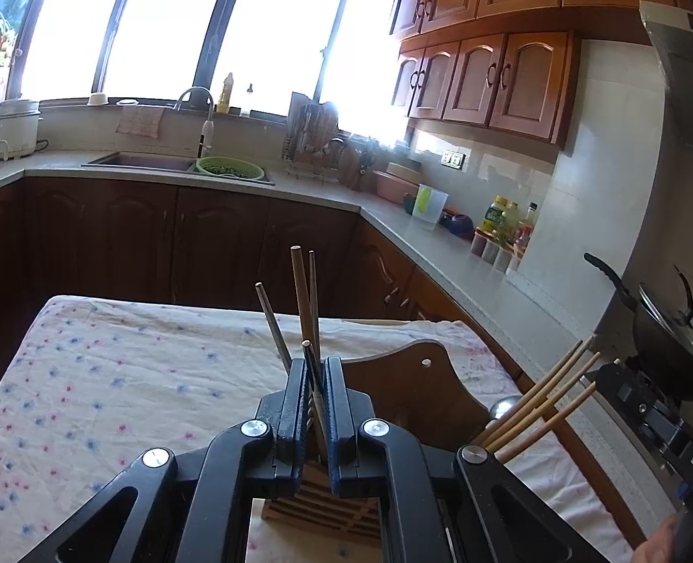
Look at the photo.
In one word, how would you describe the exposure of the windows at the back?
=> Overexposed
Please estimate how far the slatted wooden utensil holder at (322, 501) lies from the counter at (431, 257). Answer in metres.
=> 0.779 meters
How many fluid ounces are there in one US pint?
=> 16 fluid ounces
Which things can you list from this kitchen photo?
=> There are wooden cabinets, a sink with a faucet, a green basin, bottles, a wok, chopsticks in a wooden holder, a patterned tablecloth and a black gripper.
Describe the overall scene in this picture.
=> A black two-jawed gripper reaches over a cloth-covered table toward a wooden holder with chopsticks in it. Behind it, a kitchen counter with wooden cabinets runs beneath a row of bright windows and along the right-hand wall.
